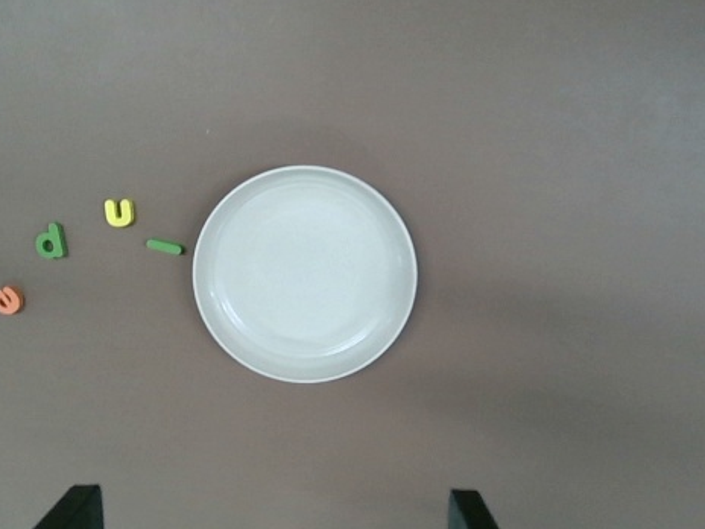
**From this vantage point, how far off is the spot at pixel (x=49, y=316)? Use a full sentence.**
From the viewpoint of this photo, the spot at pixel (x=49, y=316) is 55.7 cm away.

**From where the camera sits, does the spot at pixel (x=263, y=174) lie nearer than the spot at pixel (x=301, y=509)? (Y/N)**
Y.

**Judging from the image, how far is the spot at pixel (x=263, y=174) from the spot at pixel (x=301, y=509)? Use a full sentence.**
Between the spot at pixel (x=263, y=174) and the spot at pixel (x=301, y=509), the distance is 34.2 cm.

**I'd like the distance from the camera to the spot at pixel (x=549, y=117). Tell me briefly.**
The spot at pixel (x=549, y=117) sits 51.9 cm from the camera.

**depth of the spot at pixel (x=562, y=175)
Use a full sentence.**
By my estimate, the spot at pixel (x=562, y=175) is 52.9 cm from the camera.

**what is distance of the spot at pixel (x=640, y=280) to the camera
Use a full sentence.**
The camera is separated from the spot at pixel (x=640, y=280) by 54.7 cm.

